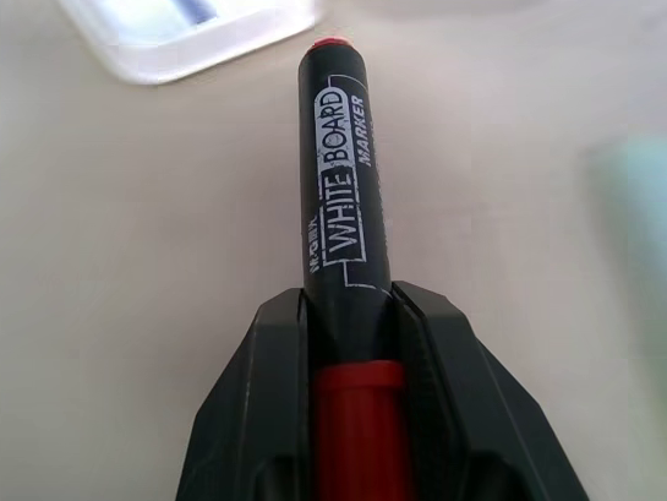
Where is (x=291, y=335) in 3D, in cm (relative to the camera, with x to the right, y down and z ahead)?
(-0.6, 1.3, 7.1)

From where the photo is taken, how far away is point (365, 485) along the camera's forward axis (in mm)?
68

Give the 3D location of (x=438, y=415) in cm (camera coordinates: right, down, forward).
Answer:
(1.3, 2.1, 6.1)

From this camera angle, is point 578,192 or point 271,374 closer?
point 271,374

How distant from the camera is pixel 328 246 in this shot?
0.09m

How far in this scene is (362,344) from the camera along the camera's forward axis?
3.10 inches

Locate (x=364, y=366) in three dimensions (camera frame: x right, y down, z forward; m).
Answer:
(0.005, 0.018, 0.076)

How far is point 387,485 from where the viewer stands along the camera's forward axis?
6.8cm

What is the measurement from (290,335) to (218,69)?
139mm

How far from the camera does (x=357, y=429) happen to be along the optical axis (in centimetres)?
7.1

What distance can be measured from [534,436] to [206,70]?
165 mm

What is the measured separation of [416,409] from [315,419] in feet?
0.05

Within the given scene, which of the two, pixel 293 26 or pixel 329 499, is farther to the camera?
pixel 293 26

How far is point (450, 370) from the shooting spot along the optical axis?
65 millimetres

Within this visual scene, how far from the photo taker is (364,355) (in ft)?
0.25

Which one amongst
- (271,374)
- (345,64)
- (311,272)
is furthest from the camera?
(345,64)

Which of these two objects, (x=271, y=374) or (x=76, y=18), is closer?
(x=271, y=374)

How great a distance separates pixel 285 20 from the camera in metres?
0.19

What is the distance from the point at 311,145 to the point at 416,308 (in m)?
0.04

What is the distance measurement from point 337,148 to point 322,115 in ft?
0.04

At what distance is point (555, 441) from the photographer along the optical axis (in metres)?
0.06

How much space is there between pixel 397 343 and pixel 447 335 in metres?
0.01

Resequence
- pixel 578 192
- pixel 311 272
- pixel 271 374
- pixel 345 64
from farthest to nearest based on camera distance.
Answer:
pixel 578 192 > pixel 345 64 > pixel 311 272 > pixel 271 374
